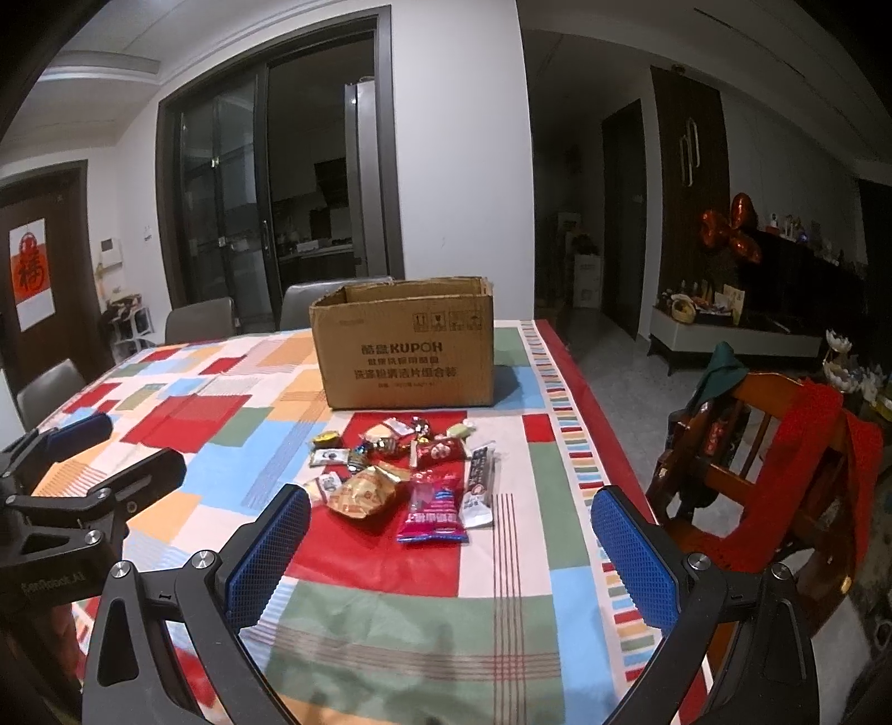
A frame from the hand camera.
In the real world, how wide is the cardboard box @ <410, 346>?
Answer: 22.9 centimetres
